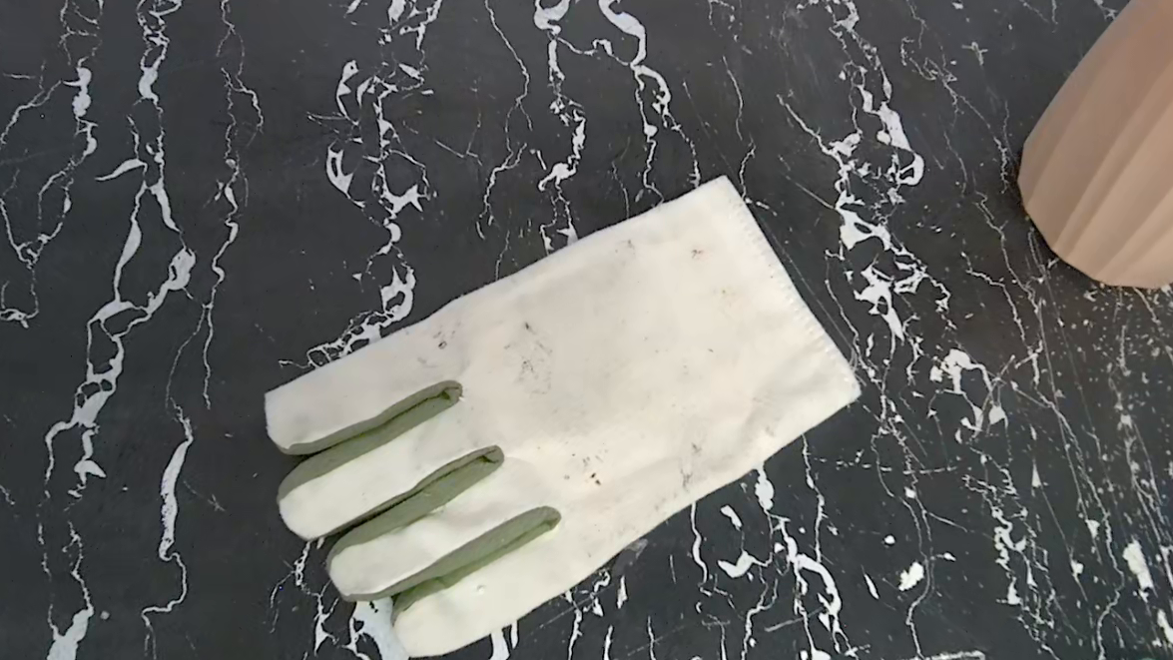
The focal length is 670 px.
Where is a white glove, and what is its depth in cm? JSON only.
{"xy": [605, 385], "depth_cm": 31.4}
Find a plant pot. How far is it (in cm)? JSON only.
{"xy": [1170, 186], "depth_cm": 28.6}
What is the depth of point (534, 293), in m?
0.327
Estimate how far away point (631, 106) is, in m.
0.376
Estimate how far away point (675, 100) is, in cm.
38.0
